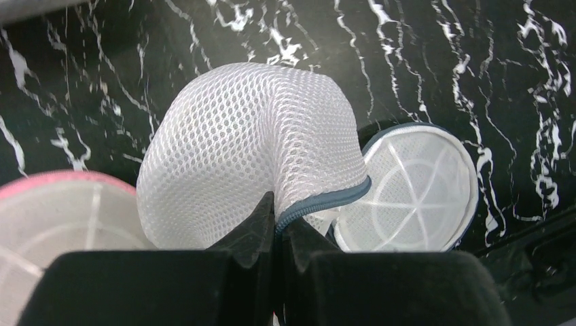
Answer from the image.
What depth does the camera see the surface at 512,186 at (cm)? I'd estimate 32.2 centimetres.
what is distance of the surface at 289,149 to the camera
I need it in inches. Around 5.0 inches.
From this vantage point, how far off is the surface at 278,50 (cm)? It's about 27.3 centimetres away.
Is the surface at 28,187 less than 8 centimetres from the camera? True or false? false
